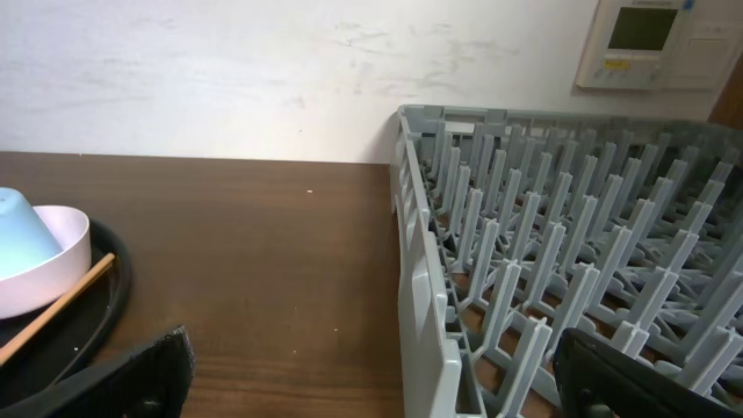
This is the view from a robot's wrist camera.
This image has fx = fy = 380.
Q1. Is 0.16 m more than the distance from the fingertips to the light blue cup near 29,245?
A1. nope

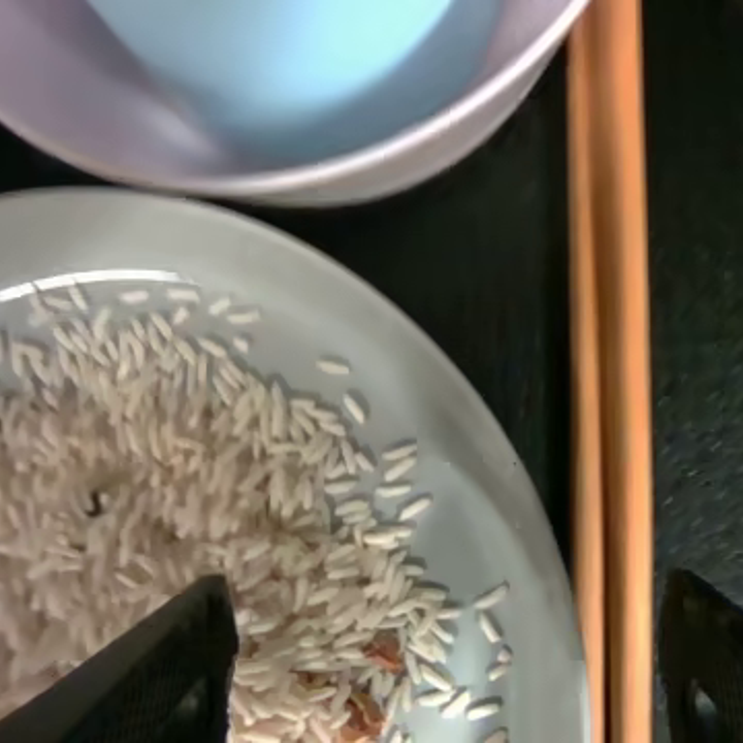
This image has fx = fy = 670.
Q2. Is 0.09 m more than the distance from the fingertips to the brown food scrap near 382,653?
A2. yep

